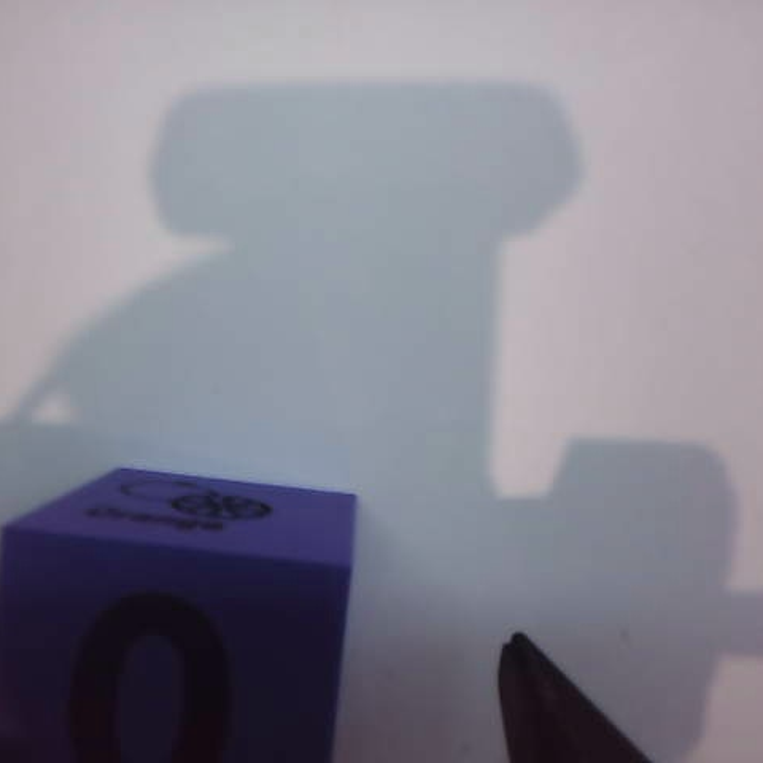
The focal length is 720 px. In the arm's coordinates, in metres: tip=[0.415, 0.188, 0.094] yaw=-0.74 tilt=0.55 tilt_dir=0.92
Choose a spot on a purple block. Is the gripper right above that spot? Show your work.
Purple block: pixel (169, 623)
Where the gripper would land: (246, 646)
Offset right in the picture ≈ -0.010 m
Offset up in the picture ≈ 0.003 m
Picture right, in the arm's axes = (cos(yaw), sin(yaw)) = (cos(-0.74), sin(-0.74)) = (0.738, -0.674)
Picture up, in the arm's axes = (-sin(yaw), cos(yaw)) = (0.674, 0.738)
Move = offset right * picture right + offset up * picture up = -0.010 * (0.738, -0.674) + 0.003 * (0.674, 0.738) = (-0.005, 0.009) m
Goal = tip + move = (0.415, 0.188) + (-0.005, 0.009) = (0.410, 0.197) m
Length of the move = sqrt((-0.005)^2 + 0.009^2) = 0.010 m
Lined up (within 0.02 m)? 0.010 < 0.02, so yes
